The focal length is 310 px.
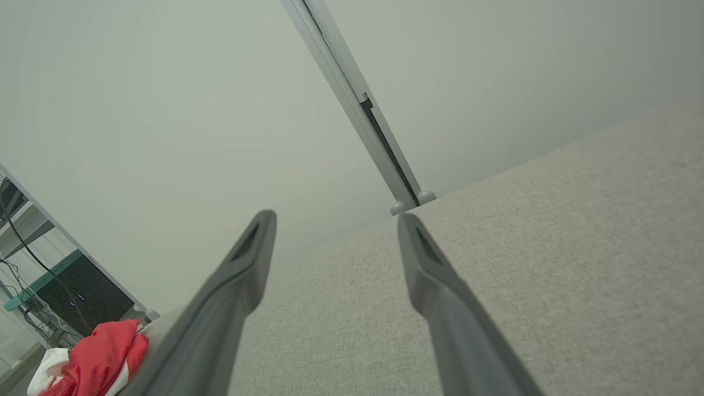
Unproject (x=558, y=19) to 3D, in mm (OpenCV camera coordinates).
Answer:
(347, -300, 526)

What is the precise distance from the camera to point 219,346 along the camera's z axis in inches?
2.46

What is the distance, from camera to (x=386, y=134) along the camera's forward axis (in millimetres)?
665

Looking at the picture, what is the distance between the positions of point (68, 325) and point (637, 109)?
254.6 cm

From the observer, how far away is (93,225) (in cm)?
89.5

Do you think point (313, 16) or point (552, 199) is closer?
point (552, 199)

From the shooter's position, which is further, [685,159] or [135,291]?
[135,291]

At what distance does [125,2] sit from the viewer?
0.60 metres

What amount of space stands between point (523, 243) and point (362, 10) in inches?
19.43

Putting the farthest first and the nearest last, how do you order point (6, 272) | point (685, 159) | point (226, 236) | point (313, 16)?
point (6, 272)
point (226, 236)
point (313, 16)
point (685, 159)

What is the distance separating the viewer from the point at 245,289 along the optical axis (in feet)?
0.26

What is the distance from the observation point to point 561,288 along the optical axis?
217mm

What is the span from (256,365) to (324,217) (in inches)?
19.17

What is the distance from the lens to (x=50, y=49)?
659 mm

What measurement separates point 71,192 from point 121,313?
4.566 ft

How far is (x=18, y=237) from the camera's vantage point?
3.595ft

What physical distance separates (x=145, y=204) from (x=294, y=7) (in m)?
0.65

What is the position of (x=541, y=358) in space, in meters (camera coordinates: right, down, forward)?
(0.114, 0.097, 0.185)

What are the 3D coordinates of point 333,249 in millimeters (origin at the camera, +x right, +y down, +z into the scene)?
(-28, 77, 456)

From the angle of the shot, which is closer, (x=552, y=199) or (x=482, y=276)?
(x=482, y=276)

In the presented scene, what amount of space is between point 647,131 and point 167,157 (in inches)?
34.62

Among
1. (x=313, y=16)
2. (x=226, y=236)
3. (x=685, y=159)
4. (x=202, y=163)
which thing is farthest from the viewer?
(x=226, y=236)

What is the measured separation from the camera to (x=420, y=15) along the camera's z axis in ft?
1.81
